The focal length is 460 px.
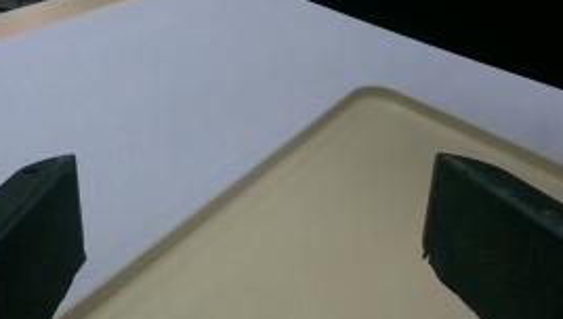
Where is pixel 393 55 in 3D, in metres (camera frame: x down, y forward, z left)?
(-0.119, 0.539, -0.126)

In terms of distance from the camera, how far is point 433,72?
0.522 m

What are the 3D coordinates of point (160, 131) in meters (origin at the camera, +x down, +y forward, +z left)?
(-0.023, 0.362, 0.099)

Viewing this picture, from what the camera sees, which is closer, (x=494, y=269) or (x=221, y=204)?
(x=494, y=269)

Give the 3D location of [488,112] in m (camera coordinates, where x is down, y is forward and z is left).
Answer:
(-0.046, 0.471, -0.198)

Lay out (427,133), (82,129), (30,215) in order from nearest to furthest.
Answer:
(30,215) < (82,129) < (427,133)

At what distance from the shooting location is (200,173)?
1.091 ft

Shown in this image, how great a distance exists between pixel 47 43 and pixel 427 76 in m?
0.400

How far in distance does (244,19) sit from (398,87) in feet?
0.662

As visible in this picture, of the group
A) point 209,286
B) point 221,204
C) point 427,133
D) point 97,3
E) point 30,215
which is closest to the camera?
point 30,215

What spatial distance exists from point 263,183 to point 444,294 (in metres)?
0.133

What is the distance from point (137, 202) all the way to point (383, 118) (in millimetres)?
235

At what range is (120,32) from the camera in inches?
18.82

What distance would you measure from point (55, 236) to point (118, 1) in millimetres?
527

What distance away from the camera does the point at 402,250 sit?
0.309m

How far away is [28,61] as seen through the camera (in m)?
0.401

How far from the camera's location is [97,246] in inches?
10.49

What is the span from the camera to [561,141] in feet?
1.472

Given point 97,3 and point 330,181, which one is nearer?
point 330,181

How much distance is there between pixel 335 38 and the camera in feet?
1.814

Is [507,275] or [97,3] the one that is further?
[97,3]

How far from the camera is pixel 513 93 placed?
0.510 metres

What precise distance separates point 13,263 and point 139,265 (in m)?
0.196
